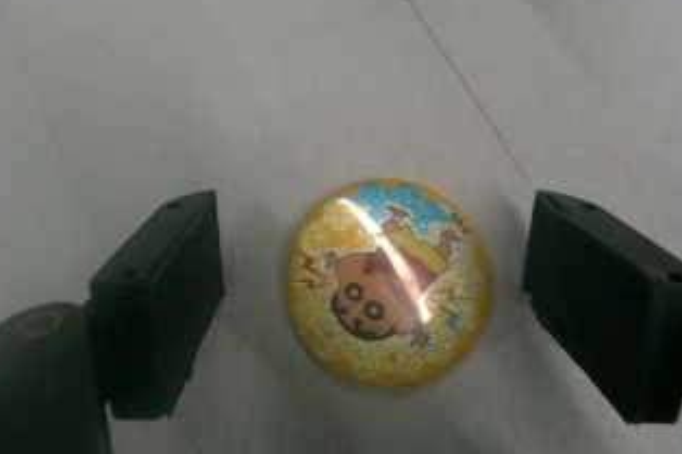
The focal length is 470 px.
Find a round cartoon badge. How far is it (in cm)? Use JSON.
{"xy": [387, 266], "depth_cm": 10.0}
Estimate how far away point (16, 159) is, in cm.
11.1
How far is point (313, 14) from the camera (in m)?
0.119
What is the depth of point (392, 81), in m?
0.115
